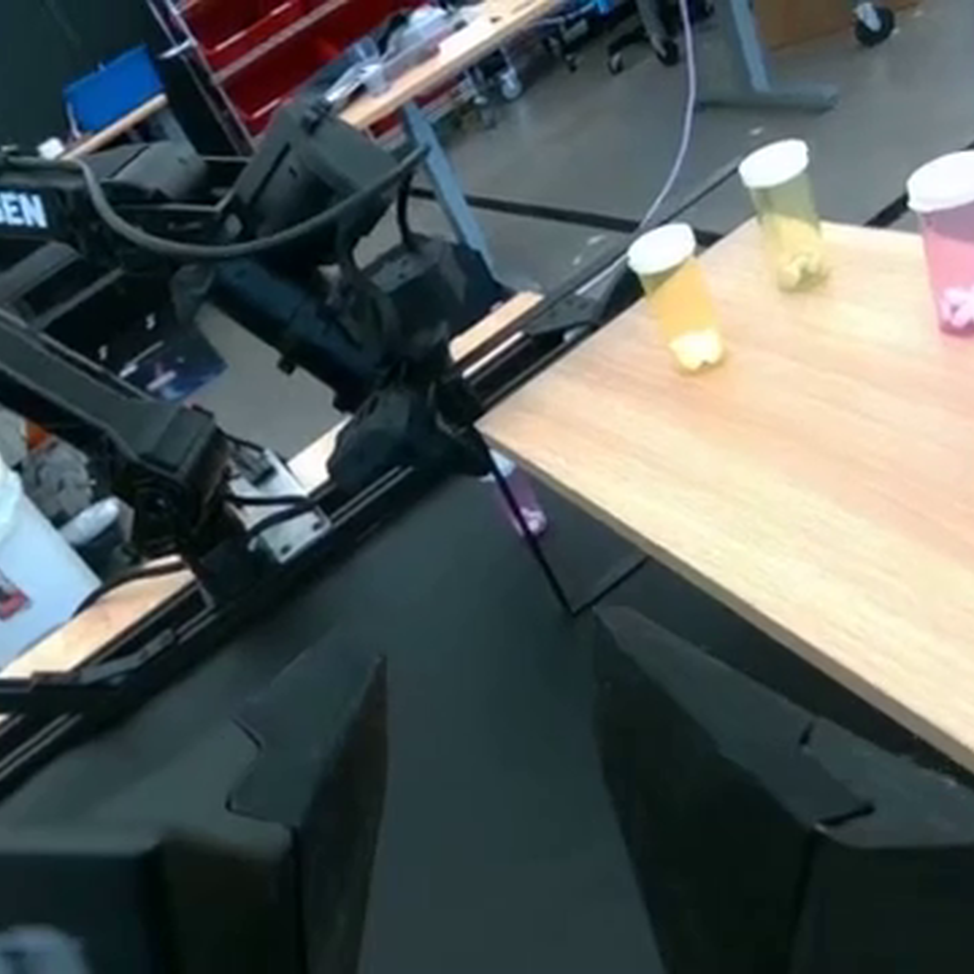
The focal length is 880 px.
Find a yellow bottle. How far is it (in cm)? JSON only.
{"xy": [658, 255], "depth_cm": 37.3}
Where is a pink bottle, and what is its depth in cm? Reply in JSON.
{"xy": [953, 185], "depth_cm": 29.4}
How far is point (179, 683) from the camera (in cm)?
65.0
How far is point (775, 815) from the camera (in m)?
0.06
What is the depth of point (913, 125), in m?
2.52
